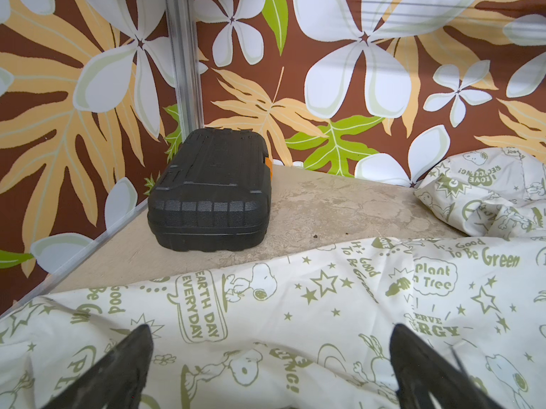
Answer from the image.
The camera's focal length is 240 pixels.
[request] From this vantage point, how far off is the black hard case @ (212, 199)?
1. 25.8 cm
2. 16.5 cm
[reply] 1
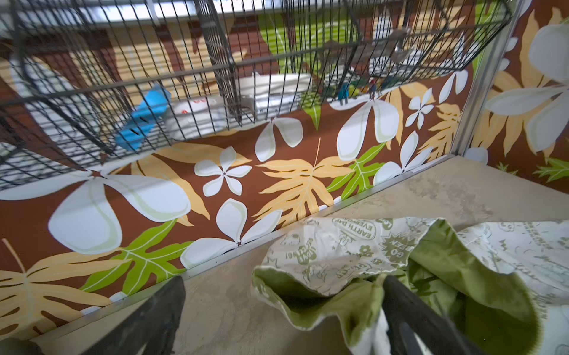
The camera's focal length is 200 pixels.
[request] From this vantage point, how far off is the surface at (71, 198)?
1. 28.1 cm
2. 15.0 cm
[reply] 1
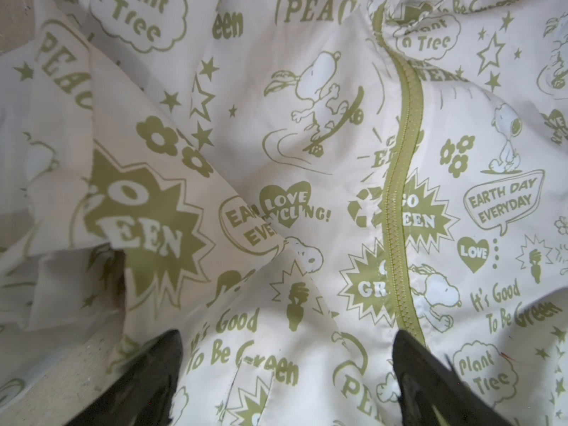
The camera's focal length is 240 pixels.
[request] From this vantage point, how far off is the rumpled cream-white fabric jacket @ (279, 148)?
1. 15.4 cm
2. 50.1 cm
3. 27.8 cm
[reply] 1
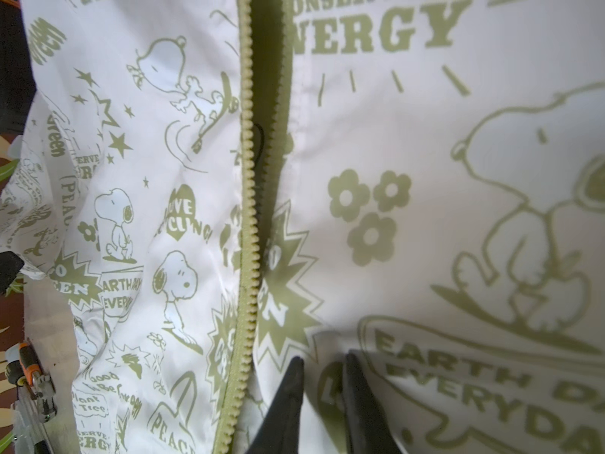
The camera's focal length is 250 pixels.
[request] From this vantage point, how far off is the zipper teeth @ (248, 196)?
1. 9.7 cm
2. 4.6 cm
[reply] 1
